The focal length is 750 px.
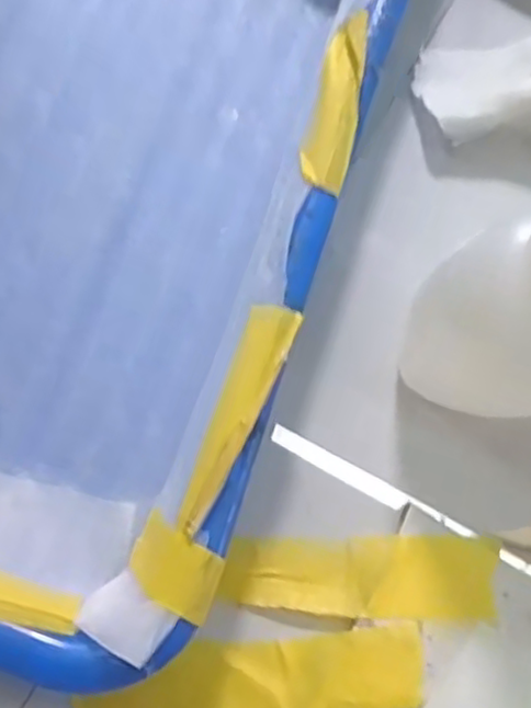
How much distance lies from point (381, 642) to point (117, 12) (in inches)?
7.74

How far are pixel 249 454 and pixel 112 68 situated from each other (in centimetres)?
12.8

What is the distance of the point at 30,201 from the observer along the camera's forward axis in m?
0.21

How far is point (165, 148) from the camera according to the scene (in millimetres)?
220

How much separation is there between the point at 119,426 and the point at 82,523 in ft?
0.09

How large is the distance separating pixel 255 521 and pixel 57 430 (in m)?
0.06

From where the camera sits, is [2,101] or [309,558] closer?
[309,558]

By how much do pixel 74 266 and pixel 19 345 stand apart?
0.03m

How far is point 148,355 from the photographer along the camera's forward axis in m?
0.20

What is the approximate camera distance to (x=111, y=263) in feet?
0.69

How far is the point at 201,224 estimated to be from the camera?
0.21m

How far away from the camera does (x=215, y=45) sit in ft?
0.76

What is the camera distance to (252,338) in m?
0.18

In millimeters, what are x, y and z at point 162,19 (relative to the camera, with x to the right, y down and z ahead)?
(-32, -101, 233)

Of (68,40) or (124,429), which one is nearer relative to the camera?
(124,429)

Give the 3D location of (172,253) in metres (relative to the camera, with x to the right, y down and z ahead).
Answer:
(-0.026, -0.028, 0.211)

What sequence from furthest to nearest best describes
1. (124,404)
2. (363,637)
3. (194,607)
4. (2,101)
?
(2,101)
(124,404)
(363,637)
(194,607)

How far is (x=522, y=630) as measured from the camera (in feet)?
0.59

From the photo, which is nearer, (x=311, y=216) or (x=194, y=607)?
(x=194, y=607)

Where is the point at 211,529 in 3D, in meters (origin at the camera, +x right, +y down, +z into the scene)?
(-0.012, 0.040, 0.164)

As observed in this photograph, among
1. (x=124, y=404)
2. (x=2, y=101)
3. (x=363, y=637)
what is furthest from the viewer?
(x=2, y=101)

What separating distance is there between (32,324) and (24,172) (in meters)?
0.05

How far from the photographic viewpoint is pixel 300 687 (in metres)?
0.18
